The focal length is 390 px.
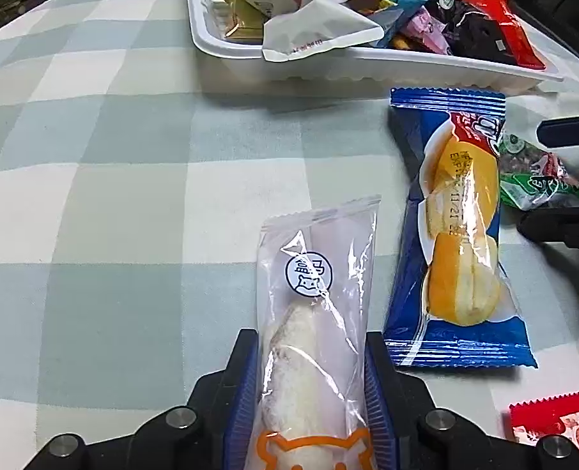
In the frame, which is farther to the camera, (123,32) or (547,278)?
(123,32)

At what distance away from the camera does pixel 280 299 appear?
0.445 feet

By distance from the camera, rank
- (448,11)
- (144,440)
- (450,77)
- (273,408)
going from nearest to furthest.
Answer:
(144,440)
(273,408)
(450,77)
(448,11)

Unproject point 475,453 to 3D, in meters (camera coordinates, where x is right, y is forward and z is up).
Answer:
(0.036, 0.063, -0.043)

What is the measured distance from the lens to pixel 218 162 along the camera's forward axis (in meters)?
0.184

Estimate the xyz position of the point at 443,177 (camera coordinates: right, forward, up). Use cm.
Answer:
(6.1, 15.0, 2.3)

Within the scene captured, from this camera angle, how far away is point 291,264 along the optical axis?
0.471ft

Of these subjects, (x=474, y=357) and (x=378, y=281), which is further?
(x=378, y=281)

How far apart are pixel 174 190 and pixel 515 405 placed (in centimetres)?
16.3

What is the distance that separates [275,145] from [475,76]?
15.0cm

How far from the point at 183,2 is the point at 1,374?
31.0cm

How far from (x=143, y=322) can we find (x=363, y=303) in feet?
0.258

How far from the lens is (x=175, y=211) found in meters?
0.165

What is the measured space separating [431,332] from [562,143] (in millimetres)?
172

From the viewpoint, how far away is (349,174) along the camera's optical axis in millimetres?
186

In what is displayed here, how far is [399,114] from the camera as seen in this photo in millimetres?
185

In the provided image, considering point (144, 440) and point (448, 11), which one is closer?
point (144, 440)

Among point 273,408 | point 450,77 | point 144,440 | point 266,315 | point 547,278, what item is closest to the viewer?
point 144,440

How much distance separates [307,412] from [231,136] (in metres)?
0.138

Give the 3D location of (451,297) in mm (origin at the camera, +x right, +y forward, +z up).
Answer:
(56, 129, -22)

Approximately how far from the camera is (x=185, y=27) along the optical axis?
264 mm

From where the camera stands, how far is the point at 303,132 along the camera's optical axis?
0.201m

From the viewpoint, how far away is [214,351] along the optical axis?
0.131 metres
